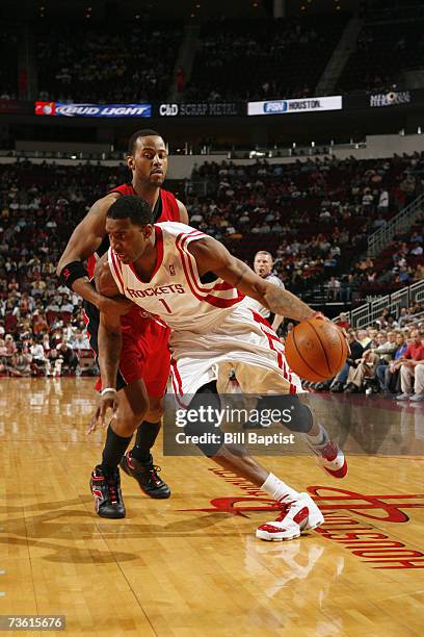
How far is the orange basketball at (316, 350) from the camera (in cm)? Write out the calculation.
Edge pixels: (316, 317), (316, 382)
Physical size ~ 26.2 cm
Apparent size = 382 - 317 = 65 px
Focal length ~ 820 px
Distance = focal length * physical size / apparent size = 820 * 26.2 / 65 = 330.5 cm
